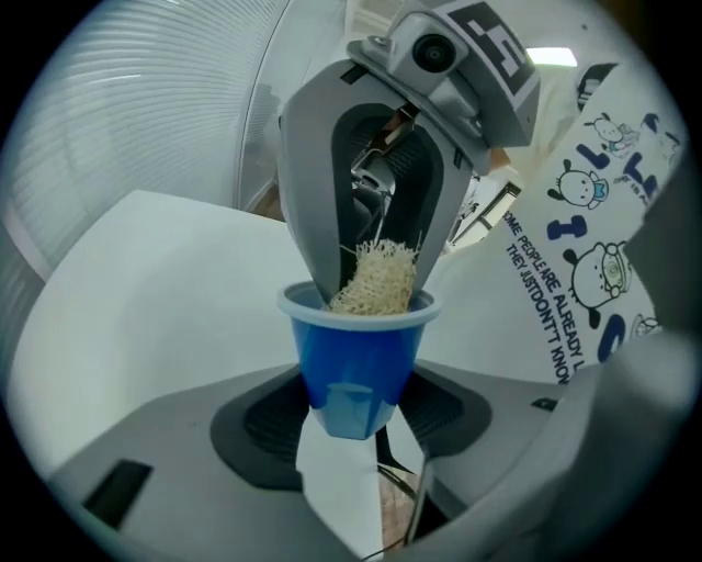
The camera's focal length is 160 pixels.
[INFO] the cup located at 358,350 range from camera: 4.0 cm
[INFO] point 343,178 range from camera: 6.3 cm
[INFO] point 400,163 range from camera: 8.5 cm
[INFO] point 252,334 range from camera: 18.3 cm
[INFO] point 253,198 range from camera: 132.5 cm
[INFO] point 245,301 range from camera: 20.2 cm
